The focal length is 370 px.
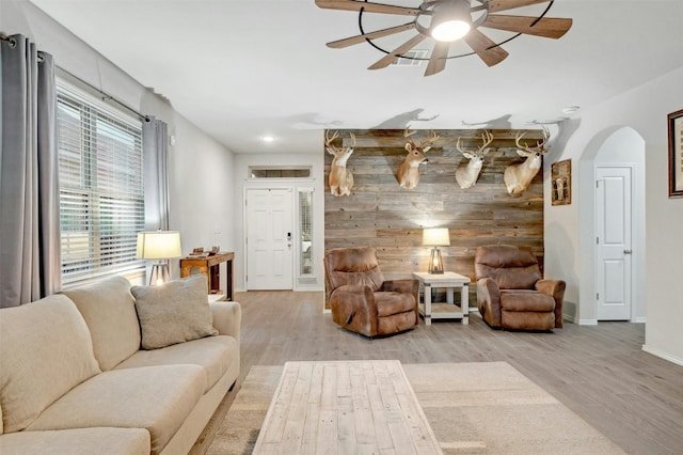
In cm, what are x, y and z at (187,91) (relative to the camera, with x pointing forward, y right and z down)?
(379, -157, -138)

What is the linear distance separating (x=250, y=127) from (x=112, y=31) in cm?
265

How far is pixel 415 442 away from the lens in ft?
4.83

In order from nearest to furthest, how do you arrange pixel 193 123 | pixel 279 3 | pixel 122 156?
pixel 279 3, pixel 122 156, pixel 193 123

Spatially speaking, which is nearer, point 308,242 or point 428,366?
point 428,366

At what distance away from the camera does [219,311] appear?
2873 millimetres

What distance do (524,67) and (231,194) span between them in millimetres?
5243

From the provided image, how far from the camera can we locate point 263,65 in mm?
3199

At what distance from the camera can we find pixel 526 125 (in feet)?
17.3

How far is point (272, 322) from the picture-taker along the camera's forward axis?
16.2 ft

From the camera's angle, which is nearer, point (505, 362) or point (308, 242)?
point (505, 362)

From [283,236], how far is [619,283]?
5.34m

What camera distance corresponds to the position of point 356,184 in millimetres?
5359

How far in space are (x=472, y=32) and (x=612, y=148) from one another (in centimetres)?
392

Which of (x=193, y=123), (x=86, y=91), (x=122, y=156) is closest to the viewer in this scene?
(x=86, y=91)

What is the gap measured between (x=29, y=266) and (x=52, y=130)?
87 cm

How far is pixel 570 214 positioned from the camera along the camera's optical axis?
4910mm

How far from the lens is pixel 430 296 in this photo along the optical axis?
16.1 ft

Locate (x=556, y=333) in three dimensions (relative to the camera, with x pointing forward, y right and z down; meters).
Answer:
(4.34, 2.50, 1.23)

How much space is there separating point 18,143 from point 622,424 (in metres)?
3.98

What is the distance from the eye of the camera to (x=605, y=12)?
2438 mm

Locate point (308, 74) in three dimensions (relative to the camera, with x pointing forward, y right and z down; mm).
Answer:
(3391, -295, -1389)

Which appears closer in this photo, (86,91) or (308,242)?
(86,91)
